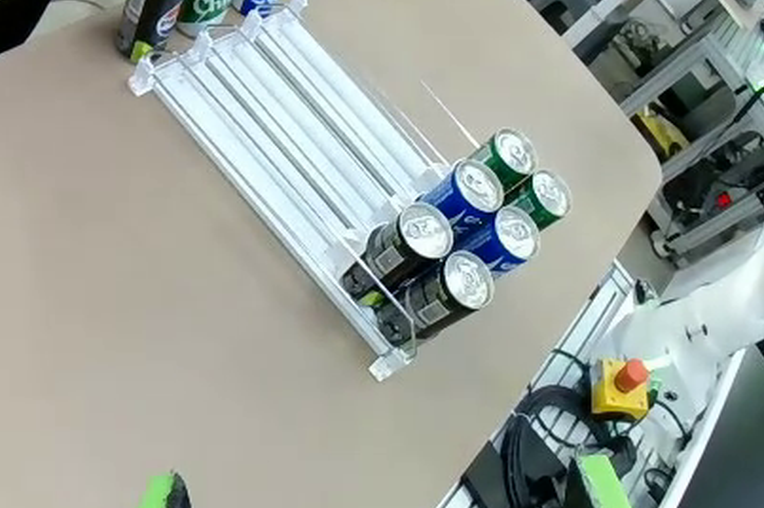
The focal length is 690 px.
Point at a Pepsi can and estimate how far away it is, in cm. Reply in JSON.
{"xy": [469, 194], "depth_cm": 60.7}
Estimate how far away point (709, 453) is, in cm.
94.9
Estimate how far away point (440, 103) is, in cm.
83.1
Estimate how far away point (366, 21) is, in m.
0.828
